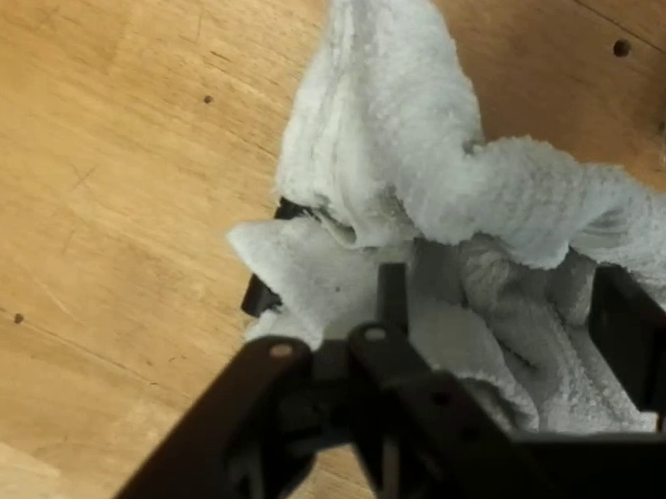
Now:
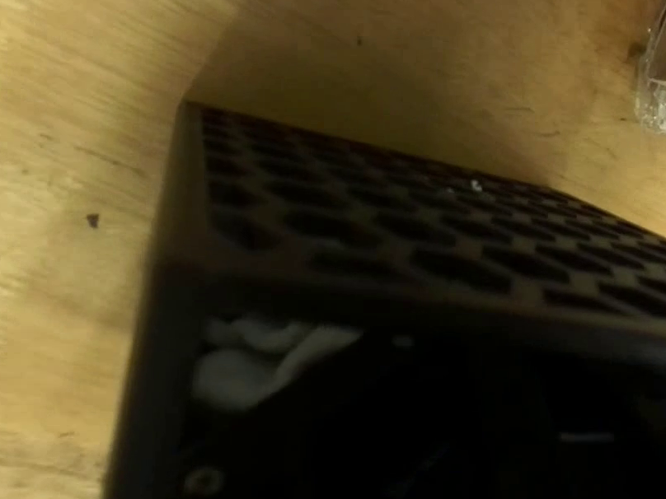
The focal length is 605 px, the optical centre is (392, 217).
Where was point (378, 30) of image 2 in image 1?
[493, 116]
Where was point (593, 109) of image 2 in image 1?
[634, 163]
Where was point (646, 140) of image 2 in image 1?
out of view
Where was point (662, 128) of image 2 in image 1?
out of view
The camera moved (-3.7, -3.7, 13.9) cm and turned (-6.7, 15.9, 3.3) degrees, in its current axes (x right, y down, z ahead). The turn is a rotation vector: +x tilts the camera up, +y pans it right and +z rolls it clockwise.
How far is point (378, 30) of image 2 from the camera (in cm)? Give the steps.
In image 1: (493, 116)
Lens distortion: small
With the camera's turn undone = (493, 116) rotated by (6.7, -15.9, -3.3) degrees = (316, 41)
Parallax in x = 316 − 378 = -62 px
Pixels from centre = 316 − 392 = -76 px
Depth = (focal length × move right − pixels from centre × move ahead) ÷ parallax = (605 × (-3.7) − (-76) × 13.9) ÷ (-62) = (-2238.5 − (-1056.4)) ÷ (-62) = -1182.1 ÷ (-62) = 19.1 cm
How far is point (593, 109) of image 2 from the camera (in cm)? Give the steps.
In image 1: (634, 163)
Lens distortion: small
With the camera's turn undone = (634, 163) rotated by (6.7, -15.9, -3.3) degrees = (452, 88)
Parallax in x = 452 − 593 = -141 px
Pixels from centre = 452 − 392 = 60 px
Depth = (focal length × move right − pixels from centre × move ahead) ÷ parallax = (605 × (-3.7) − 60 × 13.9) ÷ (-141) = (-2238.5 − 834) ÷ (-141) = -3072.5 ÷ (-141) = 21.8 cm
